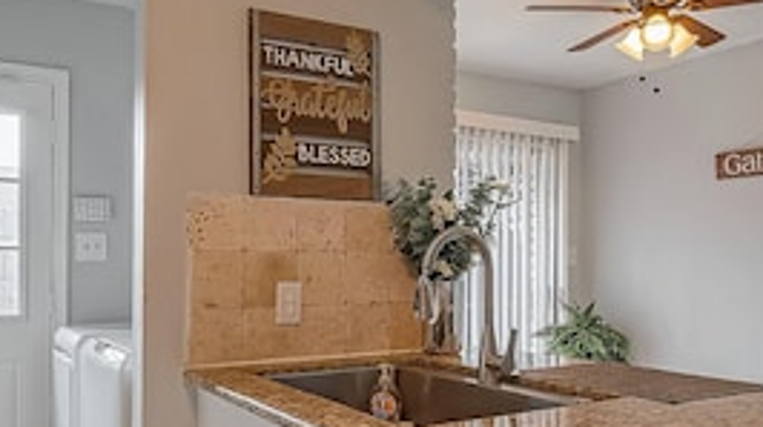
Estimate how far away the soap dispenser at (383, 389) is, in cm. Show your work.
Edge pixels: (385, 363), (385, 421)
Real span ≈ 14.7 cm
Apparent span = 421 − 363 = 58 px
Focal length ≈ 760 px
Distance = focal length × real span ÷ apparent span = 760 × 14.7 ÷ 58 = 192.6 cm
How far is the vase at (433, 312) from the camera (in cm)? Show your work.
Edge pixels: (433, 279), (437, 355)
Real span ≈ 22.3 cm
Apparent span = √((437 − 433)² + (355 − 279)²) = 76 px
Distance = focal length × real span ÷ apparent span = 760 × 22.3 ÷ 76 = 223.0 cm
